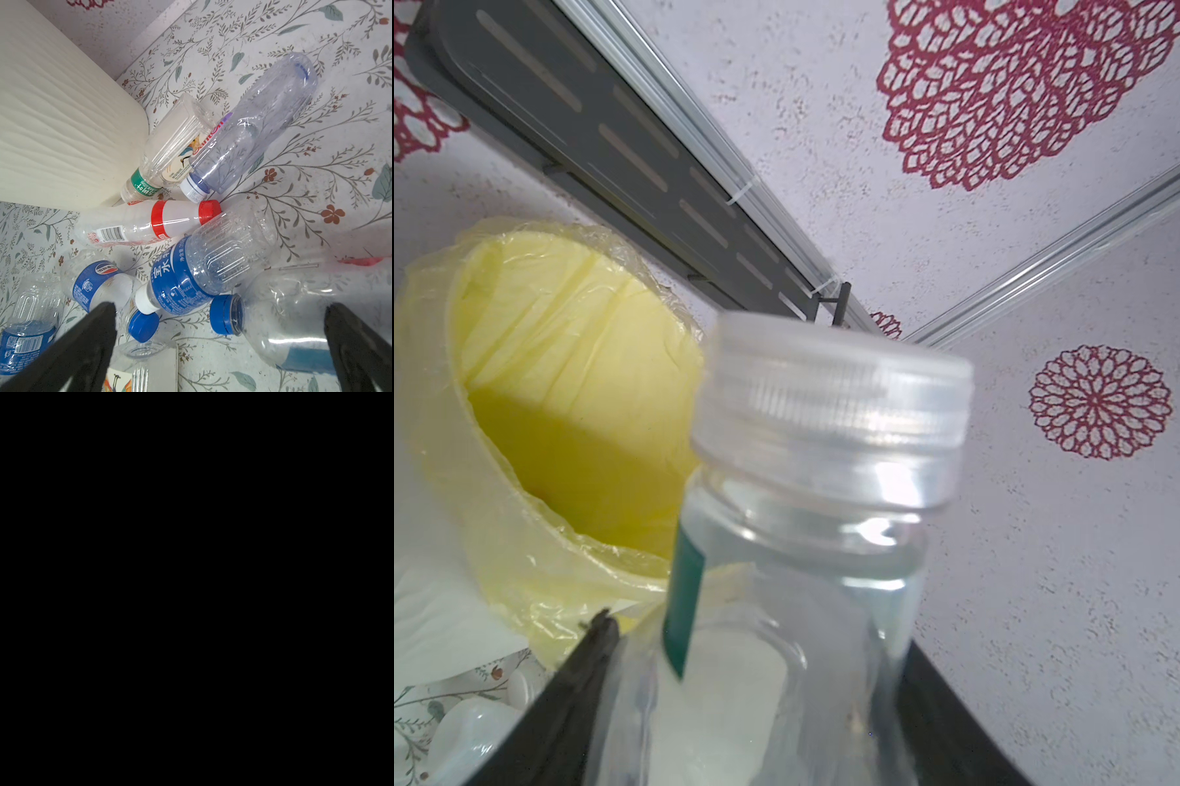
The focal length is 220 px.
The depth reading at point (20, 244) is 57 centimetres.
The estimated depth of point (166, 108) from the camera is 38 centimetres.
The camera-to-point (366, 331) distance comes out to 7 centimetres.
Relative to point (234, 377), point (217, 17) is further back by 16 centimetres.
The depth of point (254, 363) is 20 centimetres.
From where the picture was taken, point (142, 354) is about 23 centimetres away.
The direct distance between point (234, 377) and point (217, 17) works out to 48 centimetres.
